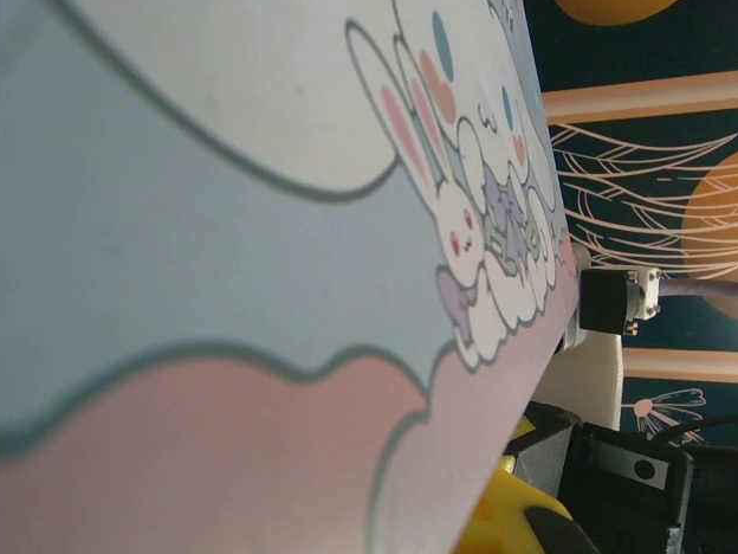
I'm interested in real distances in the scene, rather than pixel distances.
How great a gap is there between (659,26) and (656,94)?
76 millimetres

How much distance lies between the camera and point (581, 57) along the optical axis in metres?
0.593

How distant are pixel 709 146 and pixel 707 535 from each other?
21.50 inches

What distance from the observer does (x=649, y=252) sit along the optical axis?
618 millimetres

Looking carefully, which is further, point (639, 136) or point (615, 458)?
point (639, 136)

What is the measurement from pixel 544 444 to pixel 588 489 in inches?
1.72

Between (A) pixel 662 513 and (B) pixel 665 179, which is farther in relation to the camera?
(B) pixel 665 179

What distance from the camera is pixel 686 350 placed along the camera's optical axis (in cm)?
63.0

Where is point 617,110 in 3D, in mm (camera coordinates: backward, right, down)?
(-594, 315, -211)

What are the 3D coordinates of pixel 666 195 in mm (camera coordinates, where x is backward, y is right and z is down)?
(-597, 380, -103)

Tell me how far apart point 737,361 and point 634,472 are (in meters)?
0.606

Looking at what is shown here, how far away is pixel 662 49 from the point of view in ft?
1.855

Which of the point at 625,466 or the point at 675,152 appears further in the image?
the point at 675,152

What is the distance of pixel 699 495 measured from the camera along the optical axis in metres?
0.190

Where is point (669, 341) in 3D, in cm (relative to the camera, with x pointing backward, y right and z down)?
(-63.5, 40.9, 8.8)

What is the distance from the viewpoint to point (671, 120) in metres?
0.578

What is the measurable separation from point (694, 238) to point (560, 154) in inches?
7.87

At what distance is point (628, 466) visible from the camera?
0.517 feet

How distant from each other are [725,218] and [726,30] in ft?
0.712

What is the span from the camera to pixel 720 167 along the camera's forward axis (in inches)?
22.54

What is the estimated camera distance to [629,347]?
652mm
